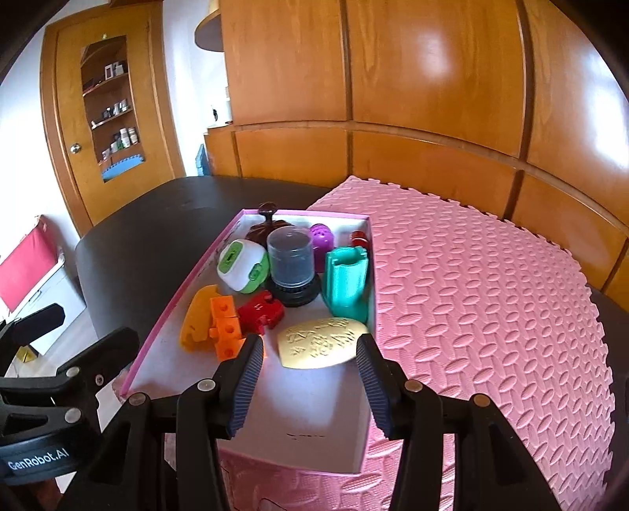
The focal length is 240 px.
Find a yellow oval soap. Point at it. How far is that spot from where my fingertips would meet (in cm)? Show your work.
Where the fingertips would meet: pixel (311, 340), depth ≈ 12.9 cm
Yellow oval soap: pixel (320, 343), depth ≈ 17.9 cm
Forward = object depth − fingertip depth = 17.9 − 12.9 = 5.0 cm
Right of the fingertips ≈ 0.7 cm
Down from the fingertips ≈ 1.6 cm
Straight-line distance = √(forward² + right² + down²) = √(5.0² + 0.7² + 1.6²) = 5.3 cm
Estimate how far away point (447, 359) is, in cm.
18.9
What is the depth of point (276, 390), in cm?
17.6
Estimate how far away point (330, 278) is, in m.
0.217
